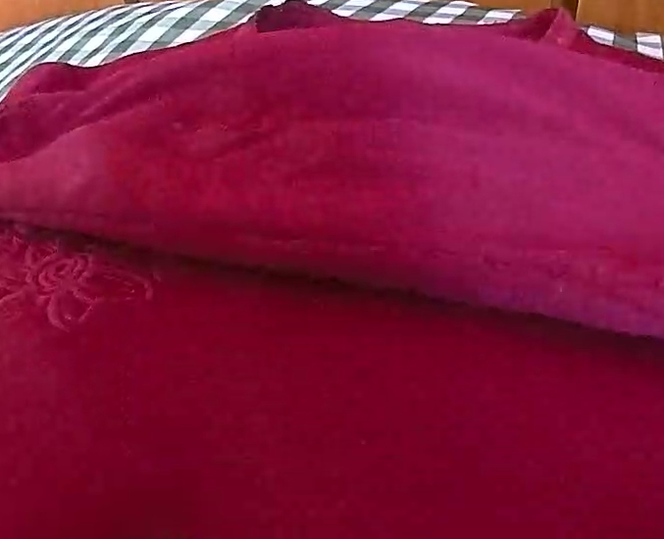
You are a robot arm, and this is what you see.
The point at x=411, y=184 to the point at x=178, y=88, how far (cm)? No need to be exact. 11 centimetres
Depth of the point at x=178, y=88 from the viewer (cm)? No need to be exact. Estimated at 21 centimetres.
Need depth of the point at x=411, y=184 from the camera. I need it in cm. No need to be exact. About 16 centimetres from the camera.
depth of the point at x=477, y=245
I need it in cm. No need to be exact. Roughly 14 centimetres from the viewpoint.
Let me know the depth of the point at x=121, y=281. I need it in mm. 161 millimetres.
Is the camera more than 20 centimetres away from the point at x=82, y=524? no
